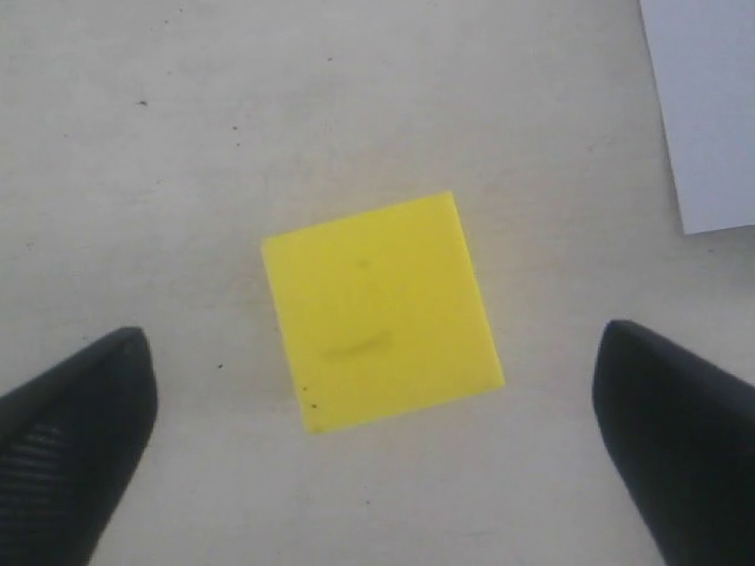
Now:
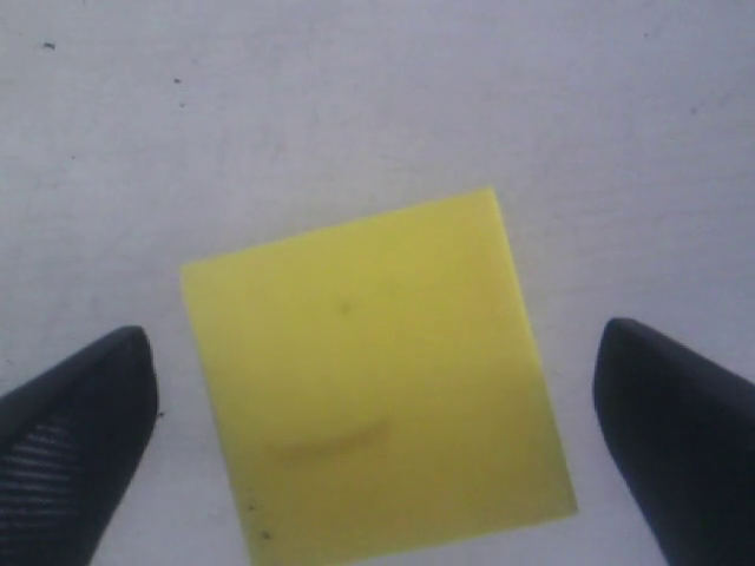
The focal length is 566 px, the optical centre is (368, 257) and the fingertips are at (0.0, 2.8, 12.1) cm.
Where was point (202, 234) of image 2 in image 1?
[254, 231]
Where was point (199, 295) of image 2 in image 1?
[274, 257]
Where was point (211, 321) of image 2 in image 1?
[281, 273]
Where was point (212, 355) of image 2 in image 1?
[282, 295]
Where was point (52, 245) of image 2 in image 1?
[142, 243]
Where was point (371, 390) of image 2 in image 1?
[379, 314]
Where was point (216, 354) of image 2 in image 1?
[284, 294]
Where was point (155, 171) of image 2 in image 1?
[220, 189]
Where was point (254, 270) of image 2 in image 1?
[307, 242]
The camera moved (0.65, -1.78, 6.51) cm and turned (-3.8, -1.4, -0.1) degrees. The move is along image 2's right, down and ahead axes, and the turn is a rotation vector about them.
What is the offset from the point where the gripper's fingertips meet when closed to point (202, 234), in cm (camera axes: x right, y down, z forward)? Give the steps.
Same point in image 1: (254, 231)
Lens distortion: small
Without the rotation = (254, 231) rotated by (3.8, 1.4, 0.1) degrees = (268, 193)
Parallax in x = 268 - 202 = 66 px
Pixels from centre = 268 - 368 = -100 px
Depth = (focal length * move right - pixels from centre * move ahead) / parallax = (566 * 0.65 - (-100) * 6.51) / 66 = (367.9 - (-651)) / 66 = 1018.9 / 66 = 15.4 cm
Right of the camera = (x - centre x) * depth / focal length = (202 - 368) * 15.4 / 566 = -4.5 cm
Down from the camera = (y - centre y) * depth / focal length = (234 - 257) * 15.4 / 566 = -0.6 cm
From the fingertips = (right, down, depth) - fingertips = (-4.5, -0.6, 15.4) - (0.0, 2.8, 12.1) = (-4.5, -3.4, 3.3) cm
Would closing now pinch that exact spot? no
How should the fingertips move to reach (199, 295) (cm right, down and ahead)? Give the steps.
Same point in image 1: (274, 257)
Lens distortion: small
Without the rotation = (274, 257) rotated by (3.8, 1.4, 0.1) degrees = (288, 219)
Parallax in x = 288 - 199 = 89 px
Pixels from centre = 288 - 368 = -80 px
Depth = (focal length * move right - pixels from centre * move ahead) / parallax = (566 * 0.65 - (-80) * 6.51) / 89 = (367.9 - (-520.8)) / 89 = 888.7 / 89 = 10.0 cm
Right of the camera = (x - centre x) * depth / focal length = (199 - 368) * 10.0 / 566 = -3.0 cm
Down from the camera = (y - centre y) * depth / focal length = (295 - 257) * 10.0 / 566 = 0.7 cm
From the fingertips = (right, down, depth) - fingertips = (-3.0, 0.7, 10.0) - (0.0, 2.8, 12.1) = (-3.0, -2.1, -2.1) cm
Would closing now pinch that exact spot? no
